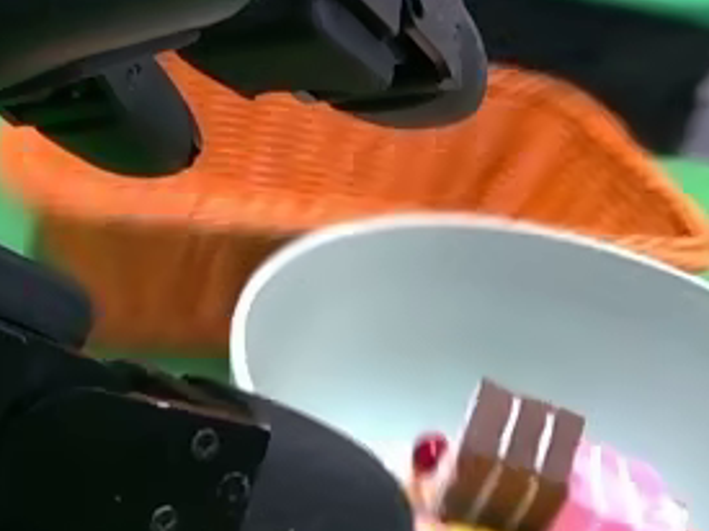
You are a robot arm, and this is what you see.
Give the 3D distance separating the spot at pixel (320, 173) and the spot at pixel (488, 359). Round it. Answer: 20 cm.
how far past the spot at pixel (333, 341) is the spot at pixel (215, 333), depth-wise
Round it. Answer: 7 cm.
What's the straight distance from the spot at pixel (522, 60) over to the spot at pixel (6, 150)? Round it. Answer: 77 cm.
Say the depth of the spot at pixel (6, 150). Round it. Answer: 37 cm.
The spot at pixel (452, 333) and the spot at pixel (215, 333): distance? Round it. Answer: 10 cm.
